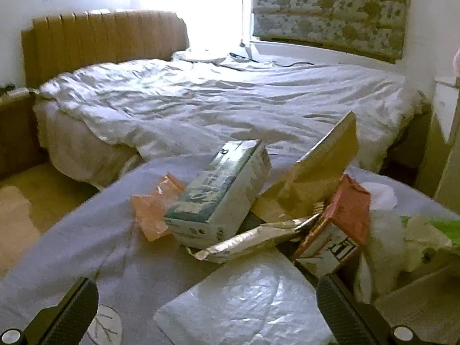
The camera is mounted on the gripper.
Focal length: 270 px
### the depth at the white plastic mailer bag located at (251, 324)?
Approximately 161 mm

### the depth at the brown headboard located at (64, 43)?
Approximately 1650 mm

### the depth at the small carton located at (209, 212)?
Approximately 217 mm

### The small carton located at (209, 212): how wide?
Approximately 58 mm

